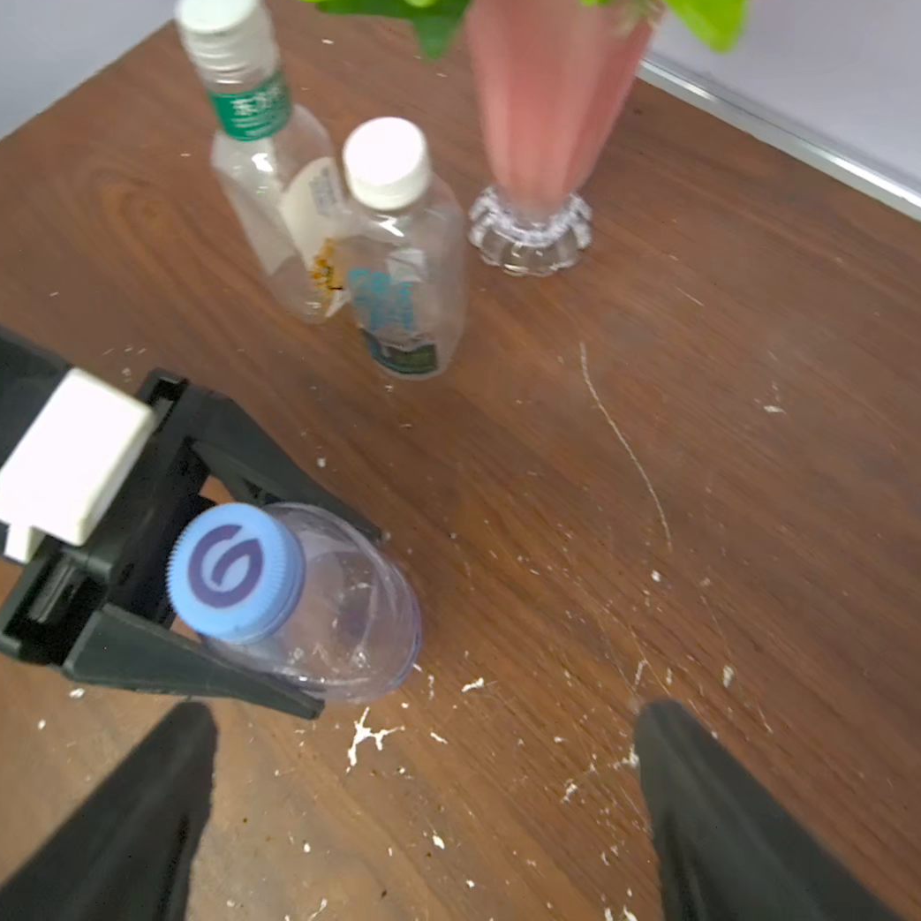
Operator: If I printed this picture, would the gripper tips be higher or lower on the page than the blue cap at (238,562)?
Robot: Lower.
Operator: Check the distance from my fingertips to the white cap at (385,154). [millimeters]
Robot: Approximately 256 mm.
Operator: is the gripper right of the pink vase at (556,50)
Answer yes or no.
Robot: No.
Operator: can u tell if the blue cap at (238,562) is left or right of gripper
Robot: Left.
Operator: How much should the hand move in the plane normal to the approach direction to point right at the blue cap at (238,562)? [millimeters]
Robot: Left: 45 mm; down: 21 mm.
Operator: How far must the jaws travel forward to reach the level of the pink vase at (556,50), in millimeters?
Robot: Approximately 254 mm.
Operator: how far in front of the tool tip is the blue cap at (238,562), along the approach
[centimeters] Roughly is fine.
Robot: Approximately 6 cm.
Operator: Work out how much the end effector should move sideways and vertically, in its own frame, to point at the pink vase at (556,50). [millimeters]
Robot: Right: 70 mm; up: 99 mm.
